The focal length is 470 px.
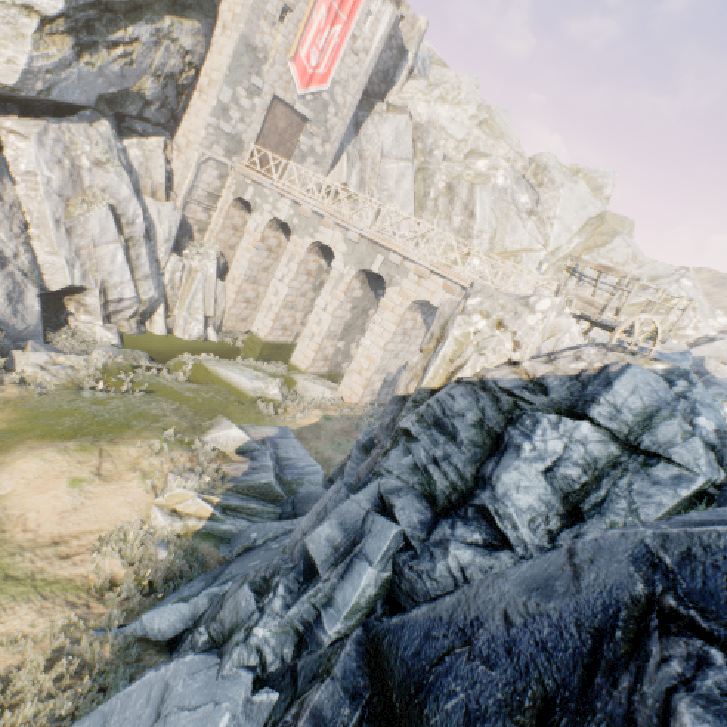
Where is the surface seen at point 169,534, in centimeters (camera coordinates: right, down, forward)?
(-411, 358, 1009)

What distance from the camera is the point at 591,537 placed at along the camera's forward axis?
4.10 meters

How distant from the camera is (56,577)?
8.67m

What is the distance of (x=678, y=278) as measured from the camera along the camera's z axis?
111 feet

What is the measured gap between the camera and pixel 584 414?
567 centimetres

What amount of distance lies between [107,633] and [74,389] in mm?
8500

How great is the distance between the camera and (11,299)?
15.7 meters

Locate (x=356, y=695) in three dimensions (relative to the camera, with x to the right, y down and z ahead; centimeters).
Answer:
(-6, 288, 429)

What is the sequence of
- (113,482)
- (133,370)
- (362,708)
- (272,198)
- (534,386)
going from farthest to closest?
(272,198) > (133,370) > (113,482) > (534,386) > (362,708)

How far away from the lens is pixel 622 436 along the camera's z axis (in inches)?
218

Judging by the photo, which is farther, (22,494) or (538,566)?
(22,494)

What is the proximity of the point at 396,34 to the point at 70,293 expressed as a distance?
27.5 meters

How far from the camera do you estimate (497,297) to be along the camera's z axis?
8.46 metres

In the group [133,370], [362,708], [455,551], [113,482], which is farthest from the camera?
[133,370]

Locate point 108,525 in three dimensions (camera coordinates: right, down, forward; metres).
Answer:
(-5.30, 3.33, 9.87)

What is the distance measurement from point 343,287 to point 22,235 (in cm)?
1211

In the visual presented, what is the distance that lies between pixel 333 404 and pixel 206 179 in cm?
1340

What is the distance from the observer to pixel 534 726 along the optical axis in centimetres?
341

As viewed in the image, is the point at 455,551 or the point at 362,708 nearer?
the point at 362,708

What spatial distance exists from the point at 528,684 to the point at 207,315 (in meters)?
22.1

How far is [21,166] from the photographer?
16222mm

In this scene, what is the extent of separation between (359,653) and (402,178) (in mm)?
32735

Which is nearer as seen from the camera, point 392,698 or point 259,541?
point 392,698
